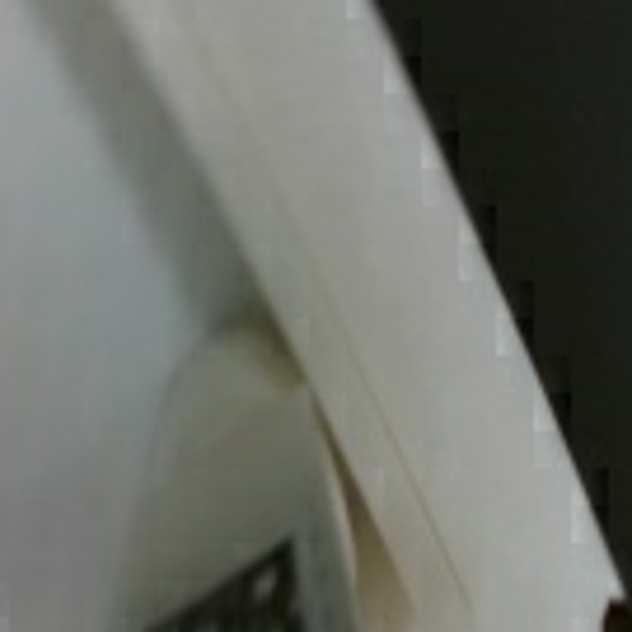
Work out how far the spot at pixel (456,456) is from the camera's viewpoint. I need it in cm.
11.7
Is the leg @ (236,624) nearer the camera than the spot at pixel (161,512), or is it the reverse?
leg @ (236,624)
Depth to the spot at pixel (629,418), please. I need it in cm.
15.4
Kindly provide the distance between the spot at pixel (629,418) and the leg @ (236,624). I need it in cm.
9.8
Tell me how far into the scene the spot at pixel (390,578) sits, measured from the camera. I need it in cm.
11.9
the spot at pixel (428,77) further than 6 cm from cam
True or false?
True.
